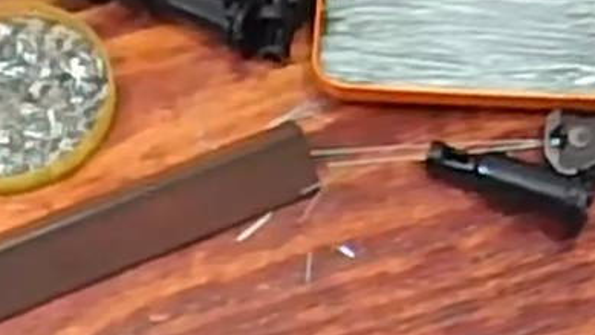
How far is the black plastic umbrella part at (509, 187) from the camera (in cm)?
44.5
